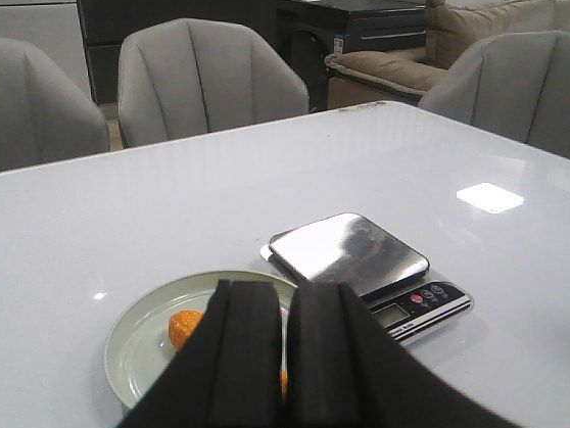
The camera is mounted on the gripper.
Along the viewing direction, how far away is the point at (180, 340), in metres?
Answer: 0.435 metres
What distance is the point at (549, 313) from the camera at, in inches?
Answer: 20.7 inches
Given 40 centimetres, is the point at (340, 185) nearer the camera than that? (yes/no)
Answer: no
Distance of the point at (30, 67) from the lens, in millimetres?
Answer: 1032 millimetres
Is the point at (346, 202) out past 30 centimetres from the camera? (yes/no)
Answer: yes
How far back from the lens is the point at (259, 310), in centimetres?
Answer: 10.1 centimetres
